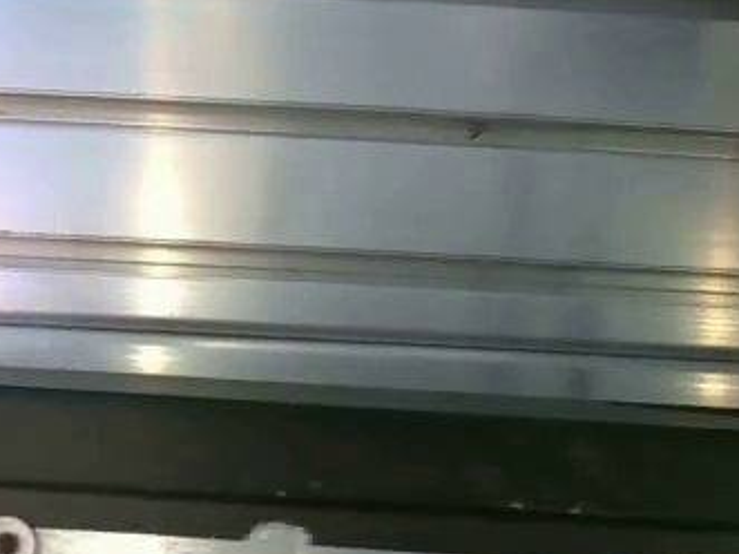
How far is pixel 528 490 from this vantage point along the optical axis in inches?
2.88

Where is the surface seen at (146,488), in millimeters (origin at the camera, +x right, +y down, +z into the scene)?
(-19, 18, 74)

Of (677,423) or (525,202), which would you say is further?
(525,202)

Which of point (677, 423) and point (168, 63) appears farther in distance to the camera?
point (168, 63)

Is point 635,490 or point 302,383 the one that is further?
point 302,383

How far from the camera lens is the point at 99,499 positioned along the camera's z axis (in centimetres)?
7.4

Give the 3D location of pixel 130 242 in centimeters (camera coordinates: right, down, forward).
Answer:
(-6.6, -0.9, 25.1)

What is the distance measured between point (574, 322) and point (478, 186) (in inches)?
1.85

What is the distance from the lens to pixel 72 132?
25.4 cm

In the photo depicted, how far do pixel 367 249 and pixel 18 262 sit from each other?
9.7 centimetres

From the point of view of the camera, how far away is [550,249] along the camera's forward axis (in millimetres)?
252

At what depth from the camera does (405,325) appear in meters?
0.25

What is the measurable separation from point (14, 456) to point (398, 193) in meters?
0.19

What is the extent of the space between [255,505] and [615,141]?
0.21 meters

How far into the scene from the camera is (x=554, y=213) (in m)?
0.25

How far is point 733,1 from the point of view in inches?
10.23

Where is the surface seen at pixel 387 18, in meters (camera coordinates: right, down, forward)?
(0.005, -0.072, 0.260)

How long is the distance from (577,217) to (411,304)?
53 mm

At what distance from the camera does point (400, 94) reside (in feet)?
0.85

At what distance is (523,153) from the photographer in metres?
0.26

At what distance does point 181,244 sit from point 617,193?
123 mm
